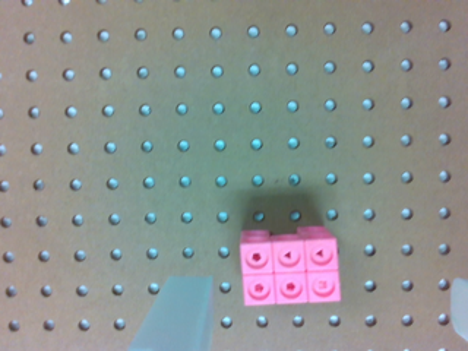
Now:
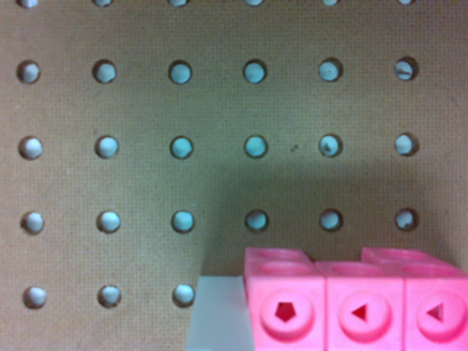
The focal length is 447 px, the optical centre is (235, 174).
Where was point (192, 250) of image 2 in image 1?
[227, 231]
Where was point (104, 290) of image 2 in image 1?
[185, 249]
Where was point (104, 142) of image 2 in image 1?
[183, 178]
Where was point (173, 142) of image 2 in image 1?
[217, 178]
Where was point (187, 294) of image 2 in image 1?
[225, 251]
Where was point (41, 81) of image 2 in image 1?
[153, 150]
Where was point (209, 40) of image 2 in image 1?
[234, 129]
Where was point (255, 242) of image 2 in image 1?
[258, 226]
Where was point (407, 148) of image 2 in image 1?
[332, 180]
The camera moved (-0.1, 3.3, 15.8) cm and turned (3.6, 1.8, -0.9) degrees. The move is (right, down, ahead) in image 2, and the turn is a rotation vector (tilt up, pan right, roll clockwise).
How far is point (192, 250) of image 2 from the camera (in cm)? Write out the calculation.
Same point in image 1: (227, 231)
Lens distortion: small
Without the rotation = (227, 231) rotated by (-3.6, -1.8, 0.9) degrees = (212, 260)
Shift in x = 212 - 192 = 20 px
Pixels from centre = 212 - 235 = -23 px
Depth = (focal length * move right - pixels from centre * move ahead) / shift = (447 * (-0.1) - (-23) * 15.8) / 20 = (-44.7 - (-363.4)) / 20 = 318.7 / 20 = 15.9 cm
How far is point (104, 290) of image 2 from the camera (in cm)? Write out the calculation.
Same point in image 1: (185, 249)
Lens distortion: small
Without the rotation = (185, 249) rotated by (-3.6, -1.8, 0.9) degrees = (169, 278)
Shift in x = 169 - 104 = 65 px
Pixels from centre = 169 - 235 = -66 px
Depth = (focal length * move right - pixels from centre * move ahead) / shift = (447 * (-0.1) - (-66) * 15.8) / 65 = (-44.7 - (-1042.8)) / 65 = 998.1 / 65 = 15.4 cm
